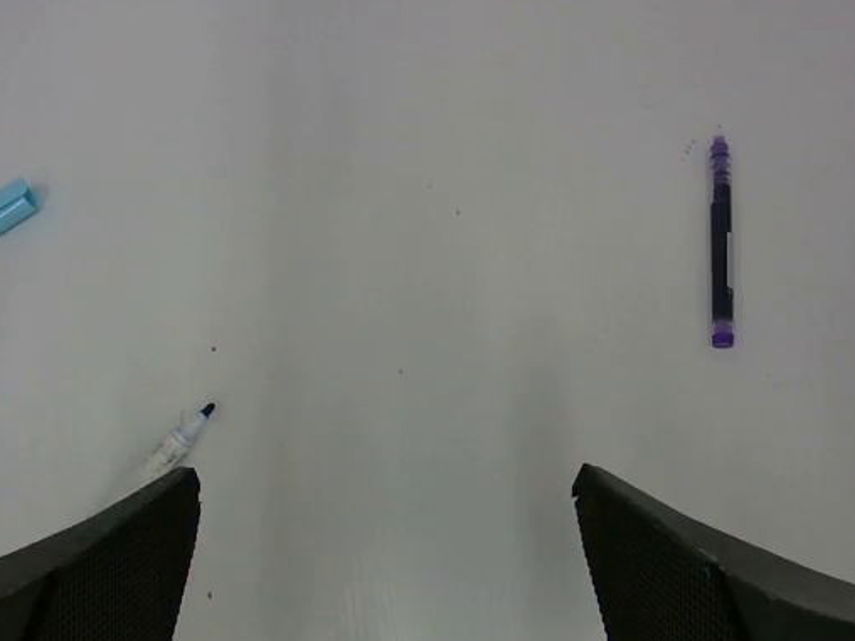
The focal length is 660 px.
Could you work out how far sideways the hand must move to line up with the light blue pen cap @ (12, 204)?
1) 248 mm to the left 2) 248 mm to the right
1
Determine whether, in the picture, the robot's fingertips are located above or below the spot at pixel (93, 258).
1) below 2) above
1
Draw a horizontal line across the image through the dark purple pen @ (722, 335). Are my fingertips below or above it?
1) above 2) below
2
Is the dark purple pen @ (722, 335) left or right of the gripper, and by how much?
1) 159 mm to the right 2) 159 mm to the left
1
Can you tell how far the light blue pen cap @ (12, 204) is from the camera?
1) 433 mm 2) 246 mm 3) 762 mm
1
